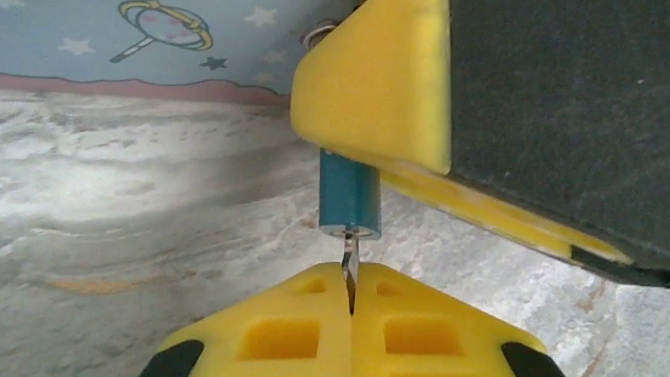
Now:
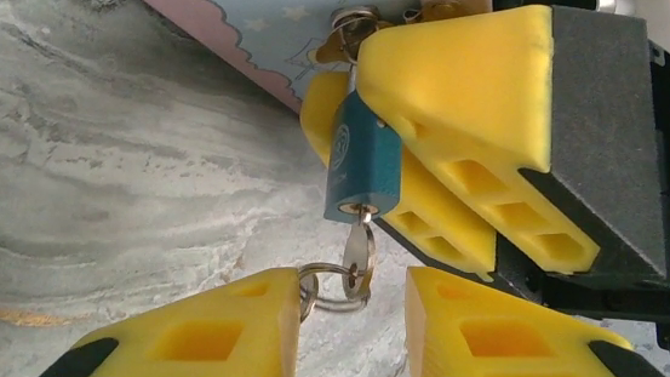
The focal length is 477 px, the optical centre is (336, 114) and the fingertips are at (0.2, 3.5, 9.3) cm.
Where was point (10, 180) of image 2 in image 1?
[46, 172]
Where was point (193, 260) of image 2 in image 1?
[263, 212]
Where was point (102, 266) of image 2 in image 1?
[159, 232]
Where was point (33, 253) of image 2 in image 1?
[85, 231]
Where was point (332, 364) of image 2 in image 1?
[485, 295]
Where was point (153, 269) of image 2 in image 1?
[217, 227]
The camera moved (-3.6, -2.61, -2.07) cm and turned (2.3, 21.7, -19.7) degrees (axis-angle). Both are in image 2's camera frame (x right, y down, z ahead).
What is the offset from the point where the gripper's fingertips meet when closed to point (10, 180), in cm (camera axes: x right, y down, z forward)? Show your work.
Match in image 1: (46, 172)
Lens distortion: small
Corrected for the turn = (46, 172) rotated by (-2.3, -21.7, 19.7) degrees = (-303, 35)
Disparity in x = -303 - 10 = -313 px
Pixels from centre = -303 - 336 = -639 px
Depth = (focal length · move right - pixels from centre · move ahead) / disparity = (477 · (-3.6) - (-639) · (-2.07)) / (-313) = (-1717.2 - 1322.73) / (-313) = -3039.93 / (-313) = 9.7 cm
Right of the camera = (x - centre x) · depth / focal length = (10 - 336) · 9.7 / 477 = -6.6 cm
Down from the camera = (y - centre y) · depth / focal length = (180 - 114) · 9.7 / 477 = 1.3 cm
From the fingertips = (right, down, depth) - fingertips = (-6.6, 1.3, 9.7) - (0.2, 3.5, 9.3) = (-6.8, -2.2, 0.4) cm
Is that point where the fingertips would close? no
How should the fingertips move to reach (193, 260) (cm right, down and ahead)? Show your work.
Match in image 1: (263, 212)
Lens distortion: small
Corrected for the turn = (263, 212) rotated by (-2.3, -21.7, 19.7) degrees = (18, 179)
Disparity in x = 18 - 193 = -175 px
Pixels from centre = 18 - 336 = -318 px
Depth = (focal length · move right - pixels from centre · move ahead) / disparity = (477 · (-3.6) - (-318) · (-2.07)) / (-175) = (-1717.2 - 658.26) / (-175) = -2375.46 / (-175) = 13.6 cm
Right of the camera = (x - centre x) · depth / focal length = (193 - 336) · 13.6 / 477 = -4.1 cm
Down from the camera = (y - centre y) · depth / focal length = (260 - 114) · 13.6 / 477 = 4.2 cm
From the fingertips = (right, down, depth) - fingertips = (-4.1, 4.2, 13.6) - (0.2, 3.5, 9.3) = (-4.3, 0.7, 4.3) cm
Is that point where the fingertips would close? no
